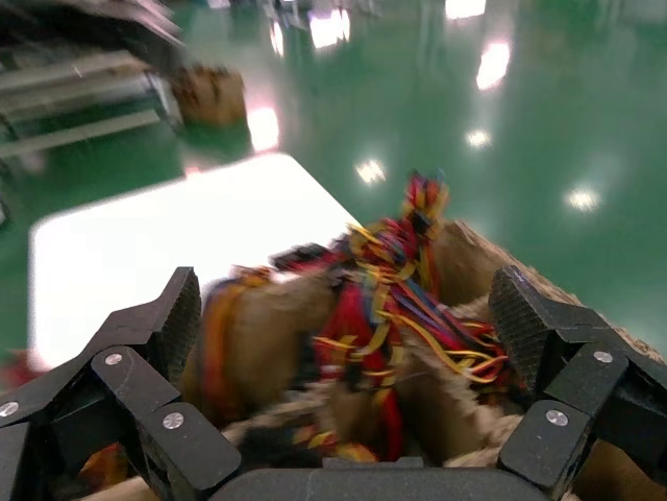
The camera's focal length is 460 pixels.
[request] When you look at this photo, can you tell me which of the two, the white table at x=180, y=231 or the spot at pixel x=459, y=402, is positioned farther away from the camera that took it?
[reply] the white table at x=180, y=231
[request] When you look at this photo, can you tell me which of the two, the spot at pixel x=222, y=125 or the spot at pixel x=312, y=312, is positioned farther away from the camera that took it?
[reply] the spot at pixel x=222, y=125
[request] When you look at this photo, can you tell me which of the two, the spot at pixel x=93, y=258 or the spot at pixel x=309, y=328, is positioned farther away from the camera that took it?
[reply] the spot at pixel x=93, y=258
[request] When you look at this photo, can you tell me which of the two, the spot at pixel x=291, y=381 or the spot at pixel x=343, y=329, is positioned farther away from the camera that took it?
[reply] the spot at pixel x=291, y=381
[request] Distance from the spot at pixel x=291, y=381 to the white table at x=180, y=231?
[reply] 54.0 centimetres
